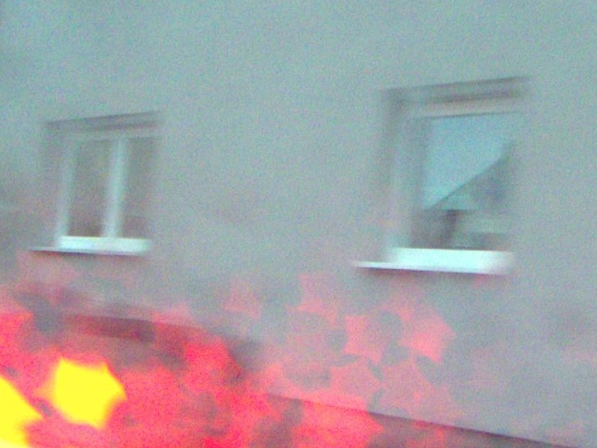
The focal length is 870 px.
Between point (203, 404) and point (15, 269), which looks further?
point (15, 269)

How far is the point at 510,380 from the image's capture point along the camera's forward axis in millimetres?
5588

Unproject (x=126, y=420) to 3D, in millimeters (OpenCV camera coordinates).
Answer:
(-573, 647, 3044)

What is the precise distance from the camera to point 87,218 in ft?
33.3

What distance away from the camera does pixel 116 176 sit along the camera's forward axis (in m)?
9.45

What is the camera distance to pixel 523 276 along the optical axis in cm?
563

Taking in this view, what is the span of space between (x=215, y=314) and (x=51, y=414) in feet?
16.0

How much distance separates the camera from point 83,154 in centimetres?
1036

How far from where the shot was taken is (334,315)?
6.78 metres

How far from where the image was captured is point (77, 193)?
33.5 ft

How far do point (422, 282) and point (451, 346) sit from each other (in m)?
0.55

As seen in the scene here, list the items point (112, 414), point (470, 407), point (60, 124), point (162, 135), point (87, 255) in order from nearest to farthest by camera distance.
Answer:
point (112, 414) → point (470, 407) → point (162, 135) → point (87, 255) → point (60, 124)

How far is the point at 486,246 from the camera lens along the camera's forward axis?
615 cm

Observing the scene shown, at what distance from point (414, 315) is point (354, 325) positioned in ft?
1.81

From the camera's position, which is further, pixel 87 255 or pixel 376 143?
pixel 87 255

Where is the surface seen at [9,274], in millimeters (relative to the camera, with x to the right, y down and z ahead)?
(-3043, 576, 10122)

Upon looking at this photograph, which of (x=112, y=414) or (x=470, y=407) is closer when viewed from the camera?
(x=112, y=414)

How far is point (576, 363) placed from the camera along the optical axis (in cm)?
525

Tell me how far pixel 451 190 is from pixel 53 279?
15.3 ft

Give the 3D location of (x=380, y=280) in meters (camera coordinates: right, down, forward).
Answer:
(0.63, 0.40, 6.51)

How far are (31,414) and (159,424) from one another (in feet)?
1.26

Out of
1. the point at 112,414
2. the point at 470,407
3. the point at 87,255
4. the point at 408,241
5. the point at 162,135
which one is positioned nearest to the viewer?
the point at 112,414

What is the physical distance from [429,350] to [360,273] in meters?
0.89
